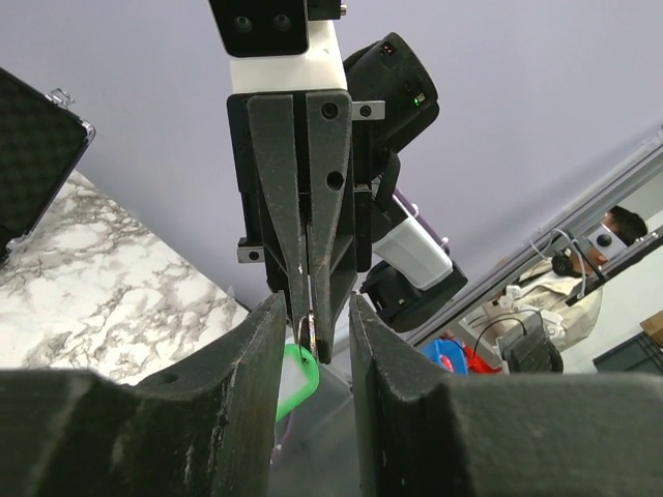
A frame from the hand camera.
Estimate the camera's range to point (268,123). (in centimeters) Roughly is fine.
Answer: 19 centimeters
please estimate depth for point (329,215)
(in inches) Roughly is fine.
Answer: 7 inches
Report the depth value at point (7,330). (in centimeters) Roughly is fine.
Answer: 54 centimeters
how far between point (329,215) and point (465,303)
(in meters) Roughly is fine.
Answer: 0.70 meters
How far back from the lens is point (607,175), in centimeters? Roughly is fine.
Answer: 69 centimeters
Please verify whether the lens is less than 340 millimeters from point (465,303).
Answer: no
